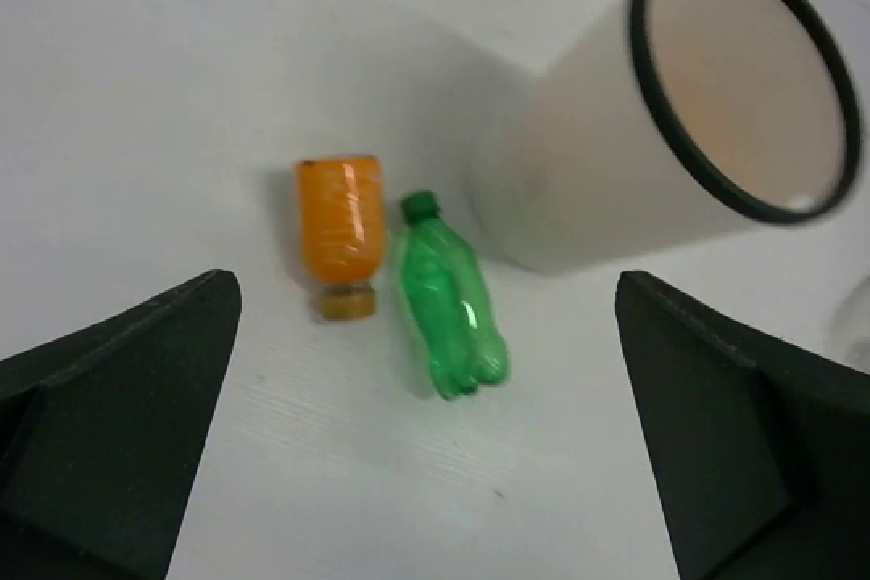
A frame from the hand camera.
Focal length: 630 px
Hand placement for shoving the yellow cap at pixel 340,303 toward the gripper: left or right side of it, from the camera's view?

Left

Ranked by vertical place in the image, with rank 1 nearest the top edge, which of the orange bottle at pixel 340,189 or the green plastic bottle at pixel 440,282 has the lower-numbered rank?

The orange bottle

